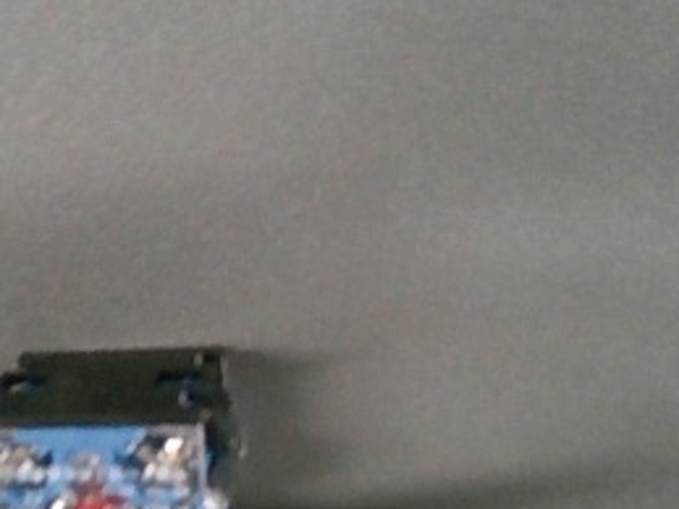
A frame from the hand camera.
<question>How far away from the viewer does the point at [397, 142] sit in centimetres? Write numbers in words.</question>
<answer>fifteen centimetres</answer>
<question>Need to know the nearer one: the point at [132, 431] or the point at [423, 460].</question>
<answer>the point at [132, 431]</answer>
<question>Give me the depth of the point at [625, 24]. Answer in centimetres. Write numbers in words.</question>
<answer>fourteen centimetres</answer>
<question>What's the depth to the point at [211, 140] in centimetres? Write numbers in words.</question>
<answer>fifteen centimetres</answer>
<question>How far off is the point at [132, 321] from whoever took this picture in centimetres? Write numbers in words.</question>
<answer>fifteen centimetres</answer>
<question>Report the depth value at the point at [384, 366]. Answer in centimetres. Write numbers in words.</question>
<answer>sixteen centimetres</answer>
